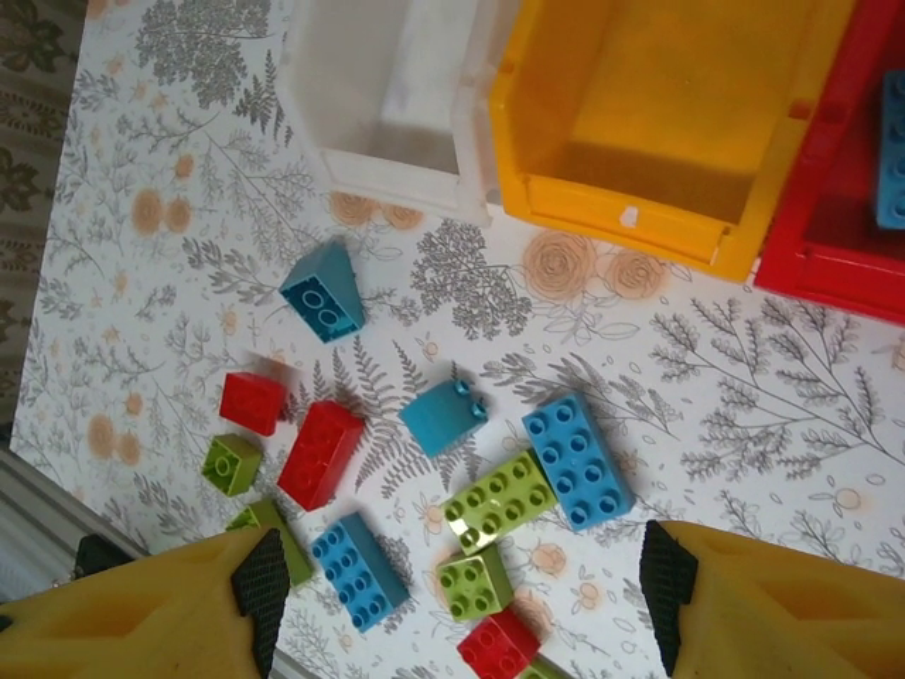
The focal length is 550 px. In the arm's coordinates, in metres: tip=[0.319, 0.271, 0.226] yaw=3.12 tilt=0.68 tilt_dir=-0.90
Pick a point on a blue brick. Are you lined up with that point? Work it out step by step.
Blue brick: at (583, 473)
Going straight down, the gripper lands at: (648, 430)
Gap right in the picture ≈ -0.028 m
Gap up in the picture ≈ -0.020 m
Picture right, in the arm's axes = (cos(yaw), sin(yaw)) = (cos(3.12), sin(3.12)) = (-1.000, 0.022)
Picture up, in the arm's axes = (-sin(yaw), cos(yaw)) = (-0.022, -1.000)
Move = gap right * picture right + gap up * picture up = -0.028 * (-1.000, 0.022) + (-0.020) * (-0.022, -1.000) = (0.028, 0.019) m
Goal = tip + move = (0.319, 0.271) + (0.028, 0.019) = (0.347, 0.290) m
Length of the move = sqrt(0.028^2 + 0.019^2) = 0.034 m
Lined up (within 0.02 m)? 0.034 >= 0.02, so no
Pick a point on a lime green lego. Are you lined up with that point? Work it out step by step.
Lime green lego: at (514, 494)
Going straight down, the gripper lands at: (648, 430)
Gap right in the picture ≈ -0.066 m
Gap up in the picture ≈ -0.033 m
Picture right, in the arm's axes = (cos(yaw), sin(yaw)) = (cos(3.12), sin(3.12)) = (-1.000, 0.022)
Picture up, in the arm's axes = (-sin(yaw), cos(yaw)) = (-0.022, -1.000)
Move = gap right * picture right + gap up * picture up = -0.066 * (-1.000, 0.022) + (-0.033) * (-0.022, -1.000) = (0.067, 0.032) m
Goal = tip + move = (0.319, 0.271) + (0.067, 0.032) = (0.386, 0.303) m
Length of the move = sqrt(0.067^2 + 0.032^2) = 0.074 m
Lined up (within 0.02 m)? 0.074 >= 0.02, so no
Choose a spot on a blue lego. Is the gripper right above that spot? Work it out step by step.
Blue lego: at (369, 587)
Going straight down, the gripper lands at: (648, 430)
Gap right in the picture ≈ -0.161 m
Gap up in the picture ≈ -0.098 m
Picture right, in the arm's axes = (cos(yaw), sin(yaw)) = (cos(3.12), sin(3.12)) = (-1.000, 0.022)
Picture up, in the arm's axes = (-sin(yaw), cos(yaw)) = (-0.022, -1.000)
Move = gap right * picture right + gap up * picture up = -0.161 * (-1.000, 0.022) + (-0.098) * (-0.022, -1.000) = (0.163, 0.094) m
Goal = tip + move = (0.319, 0.271) + (0.163, 0.094) = (0.482, 0.365) m
Length of the move = sqrt(0.163^2 + 0.094^2) = 0.188 m
Lined up (within 0.02 m)? 0.188 >= 0.02, so no
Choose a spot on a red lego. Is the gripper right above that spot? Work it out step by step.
Red lego: at (328, 437)
Going straight down, the gripper lands at: (648, 430)
Gap right in the picture ≈ -0.188 m
Gap up in the picture ≈ -0.009 m
Picture right, in the arm's axes = (cos(yaw), sin(yaw)) = (cos(3.12), sin(3.12)) = (-1.000, 0.022)
Picture up, in the arm's axes = (-sin(yaw), cos(yaw)) = (-0.022, -1.000)
Move = gap right * picture right + gap up * picture up = -0.188 * (-1.000, 0.022) + (-0.009) * (-0.022, -1.000) = (0.188, 0.005) m
Goal = tip + move = (0.319, 0.271) + (0.188, 0.005) = (0.507, 0.276) m
Length of the move = sqrt(0.188^2 + 0.005^2) = 0.188 m
Lined up (within 0.02 m)? 0.188 >= 0.02, so no
